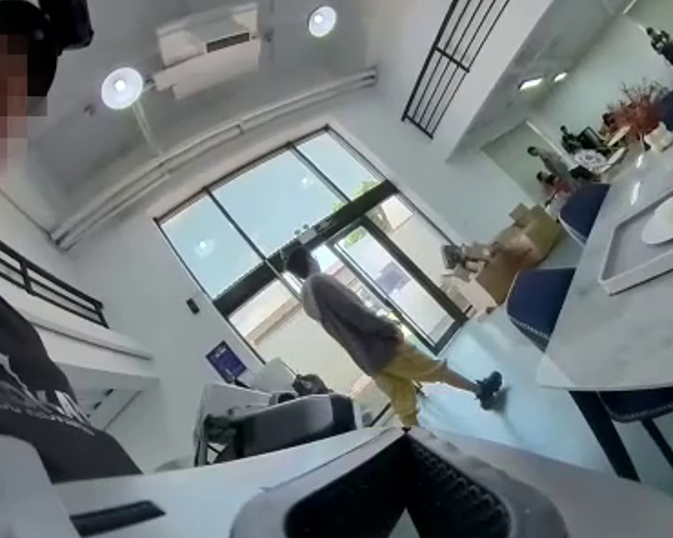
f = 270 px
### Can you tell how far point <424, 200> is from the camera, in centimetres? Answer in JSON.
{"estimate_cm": 455.0}

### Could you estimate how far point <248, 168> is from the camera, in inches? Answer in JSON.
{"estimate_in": 183.0}

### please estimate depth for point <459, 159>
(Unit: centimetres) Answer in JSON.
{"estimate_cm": 492.1}

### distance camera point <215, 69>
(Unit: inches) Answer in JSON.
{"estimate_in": 145.5}

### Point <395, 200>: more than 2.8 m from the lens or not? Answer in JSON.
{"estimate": true}

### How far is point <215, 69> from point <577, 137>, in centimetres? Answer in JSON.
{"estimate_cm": 670.8}

